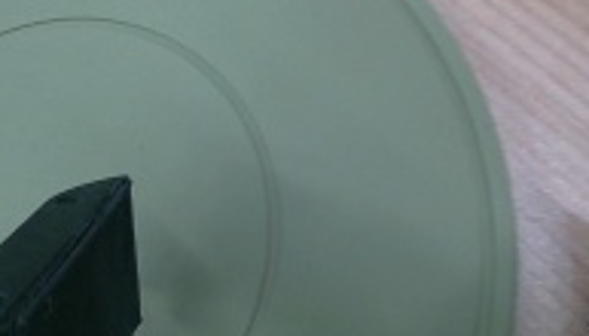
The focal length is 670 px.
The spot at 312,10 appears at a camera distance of 12.5 centimeters.
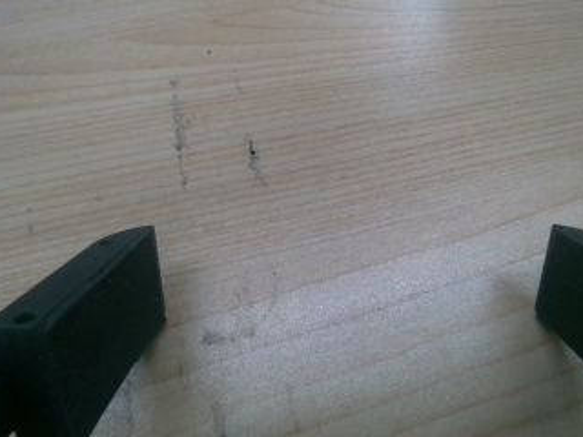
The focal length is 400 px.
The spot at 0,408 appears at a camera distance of 5.6 centimeters.
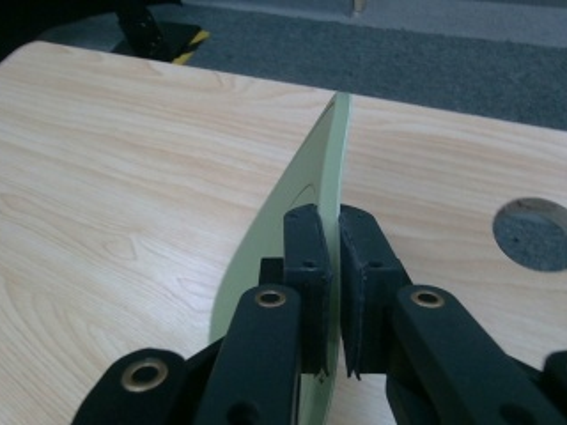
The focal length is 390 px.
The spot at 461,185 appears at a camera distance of 24.9 centimeters.
